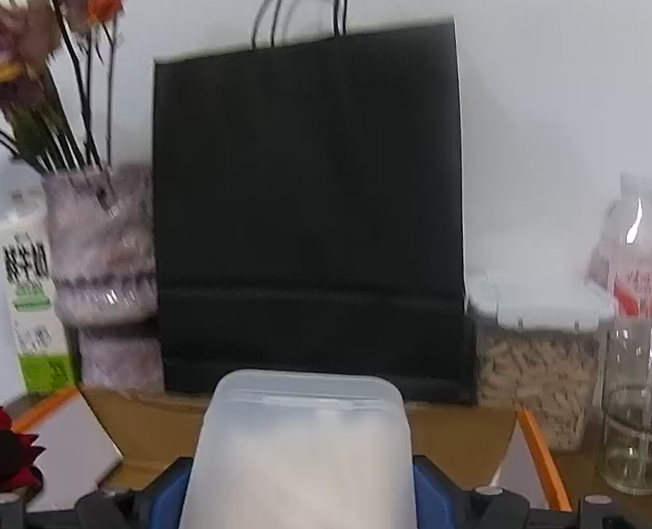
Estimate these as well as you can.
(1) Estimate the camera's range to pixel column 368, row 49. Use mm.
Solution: Roughly 348 mm
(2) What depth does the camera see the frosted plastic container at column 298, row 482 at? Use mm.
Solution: Roughly 112 mm
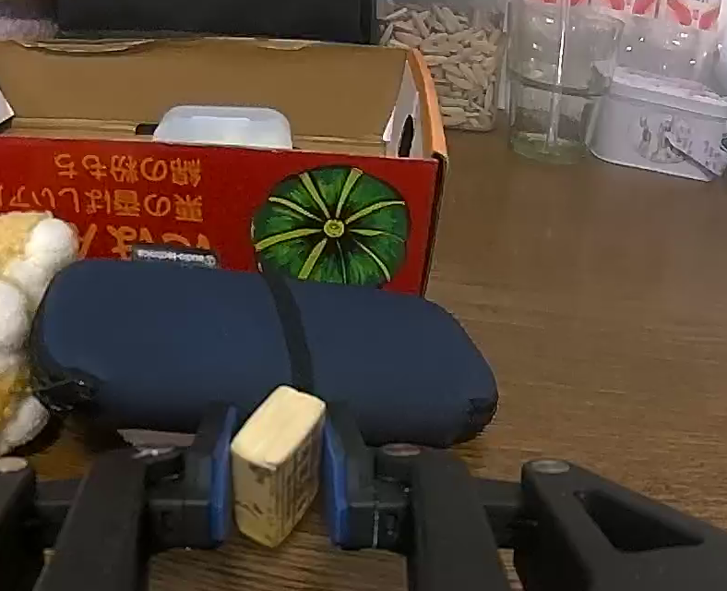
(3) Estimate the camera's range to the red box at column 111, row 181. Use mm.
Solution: Roughly 249 mm
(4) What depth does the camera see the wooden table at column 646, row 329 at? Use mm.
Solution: Roughly 298 mm
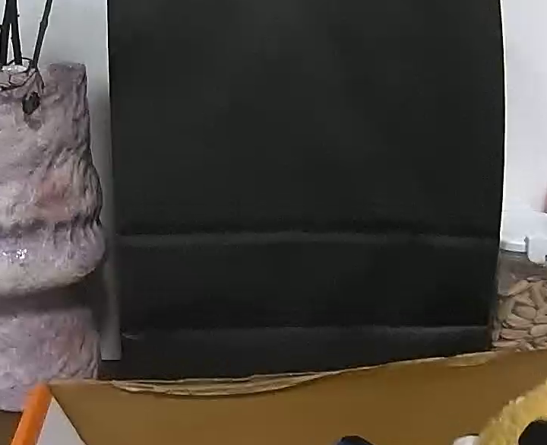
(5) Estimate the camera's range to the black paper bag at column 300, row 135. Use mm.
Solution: Roughly 356 mm
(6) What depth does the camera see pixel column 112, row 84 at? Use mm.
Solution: Roughly 332 mm
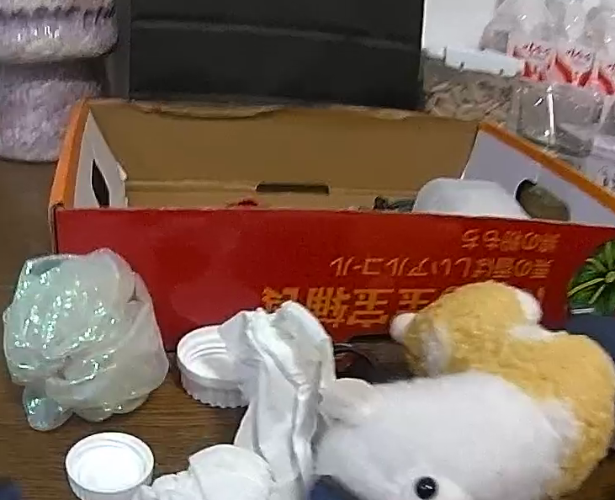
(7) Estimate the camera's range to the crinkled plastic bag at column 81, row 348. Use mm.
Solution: Roughly 203 mm
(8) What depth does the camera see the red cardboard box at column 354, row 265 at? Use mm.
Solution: Roughly 283 mm
